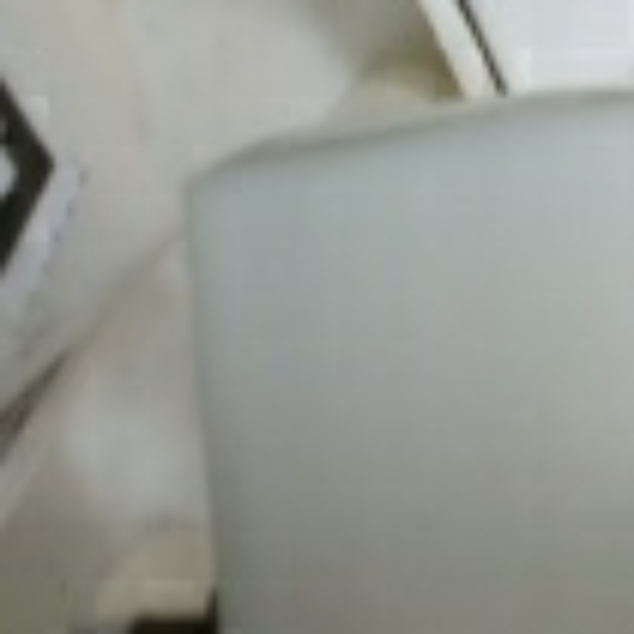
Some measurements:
Find the depth of the surface at 540,75. A rough figure will do. Reply in plain English. Measured from the camera, the surface at 540,75 is 13 cm away.
From this vantage point, how far off is the surface at 455,516? A rough figure will do. Reply in plain English. The camera depth at the surface at 455,516 is 7 cm.
I want to know how far the surface at 528,455 is from the camera. A rough figure will do. Reply in plain English. The camera is separated from the surface at 528,455 by 7 cm.
Which one is deeper in the image, the surface at 184,480 or the surface at 449,486? Reply in plain English. Of the surface at 449,486 and the surface at 184,480, the one farther from the camera is the surface at 184,480.
Order the surface at 498,443 and the surface at 232,39 by distance to the camera: which is closest? Reply in plain English. Between the surface at 232,39 and the surface at 498,443, the nearer to the camera turns out to be the surface at 498,443.
Using depth, how far is the surface at 184,480 from the surface at 232,39? A rough figure will do. Reply in plain English. The distance of the surface at 184,480 from the surface at 232,39 is about 4 cm.
Please compute the straight-line distance between the surface at 449,486 and the surface at 540,75. A rough figure will do. Reply in plain English. A straight line from the surface at 449,486 to the surface at 540,75 would be 6 cm long.
